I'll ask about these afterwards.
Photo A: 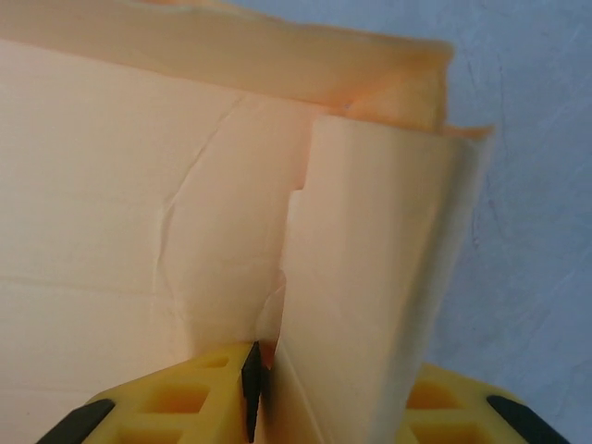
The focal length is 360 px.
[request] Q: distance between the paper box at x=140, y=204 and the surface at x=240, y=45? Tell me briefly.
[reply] 3.9 cm
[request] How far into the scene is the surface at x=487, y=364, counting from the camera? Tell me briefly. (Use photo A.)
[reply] That's 10.2 cm.
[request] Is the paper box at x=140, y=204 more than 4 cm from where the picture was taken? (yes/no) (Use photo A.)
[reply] Yes.
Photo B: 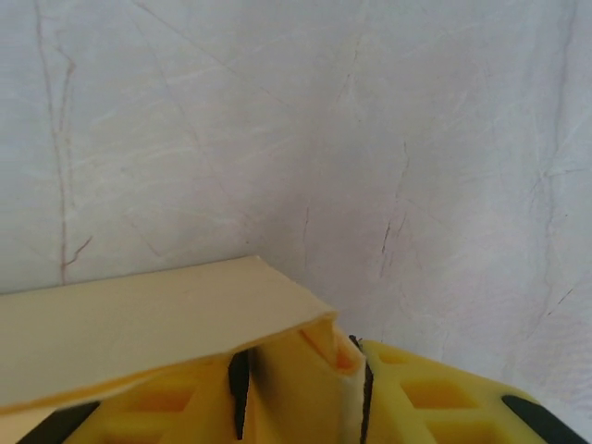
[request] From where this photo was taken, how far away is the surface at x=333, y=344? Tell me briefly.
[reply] Approximately 6.9 cm.
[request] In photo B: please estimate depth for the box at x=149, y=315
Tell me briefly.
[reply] 6.6 cm, roughly.
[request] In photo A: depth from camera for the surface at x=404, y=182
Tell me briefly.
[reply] Roughly 5.7 cm.
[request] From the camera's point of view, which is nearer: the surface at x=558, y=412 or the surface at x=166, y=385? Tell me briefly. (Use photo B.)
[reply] The surface at x=166, y=385, by the look of it.
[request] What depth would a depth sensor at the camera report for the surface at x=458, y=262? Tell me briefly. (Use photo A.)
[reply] The camera is 9.1 cm from the surface at x=458, y=262.
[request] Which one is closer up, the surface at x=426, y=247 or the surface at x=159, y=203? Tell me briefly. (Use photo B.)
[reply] Going with the surface at x=159, y=203.
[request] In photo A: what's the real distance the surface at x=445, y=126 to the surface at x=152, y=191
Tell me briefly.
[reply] Approximately 6.6 cm.
